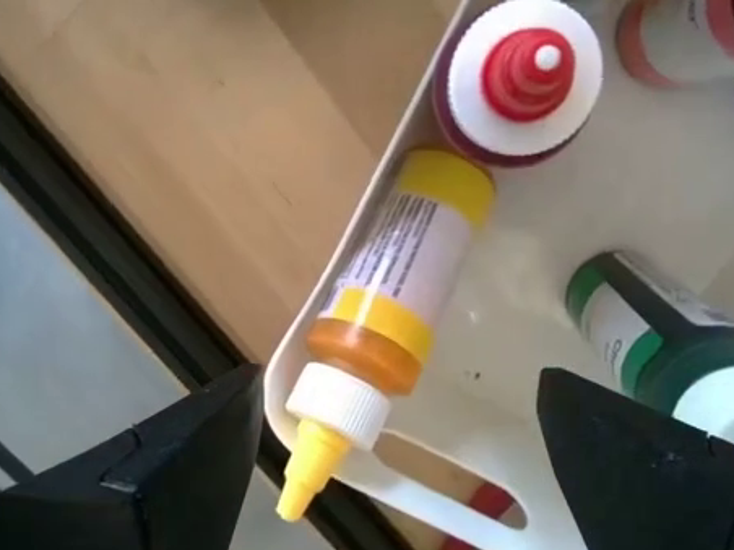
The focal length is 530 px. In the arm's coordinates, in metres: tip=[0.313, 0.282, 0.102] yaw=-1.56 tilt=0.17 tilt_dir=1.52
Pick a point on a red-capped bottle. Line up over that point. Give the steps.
Red-capped bottle: at (523, 78)
Where the gripper would land: (411, 327)
Offset right in the picture ≈ 0.019 m
Offset up in the picture ≈ 0.060 m
Picture right, in the arm's axes = (cos(yaw), sin(yaw)) = (cos(-1.56), sin(-1.56)) = (0.011, -1.000)
Picture up, in the arm's axes = (-sin(yaw), cos(yaw)) = (1.000, 0.011)
Move = offset right * picture right + offset up * picture up = 0.019 * (0.011, -1.000) + 0.060 * (1.000, 0.011) = (0.060, -0.018) m
Goal = tip + move = (0.313, 0.282) + (0.060, -0.018) = (0.373, 0.264) m
Length of the move = sqrt(0.060^2 + (-0.018)^2) = 0.063 m
Lined up to begin with (within 0.02 m)? 0.063 >= 0.02, so no
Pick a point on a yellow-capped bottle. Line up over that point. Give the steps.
Yellow-capped bottle: at (390, 289)
Where the gripper would land: (411, 327)
Offset right in the picture ≈ -0.007 m
Offset up in the picture ≈ 0.008 m
Picture right, in the arm's axes = (cos(yaw), sin(yaw)) = (cos(-1.56), sin(-1.56)) = (0.011, -1.000)
Picture up, in the arm's axes = (-sin(yaw), cos(yaw)) = (1.000, 0.011)
Move = offset right * picture right + offset up * picture up = -0.007 * (0.011, -1.000) + 0.008 * (1.000, 0.011) = (0.008, 0.007) m
Goal = tip + move = (0.313, 0.282) + (0.008, 0.007) = (0.321, 0.289) m
Length of the move = sqrt(0.008^2 + 0.007^2) = 0.011 m
Lined up to begin with (within 0.02 m)? 0.011 < 0.02, so yes
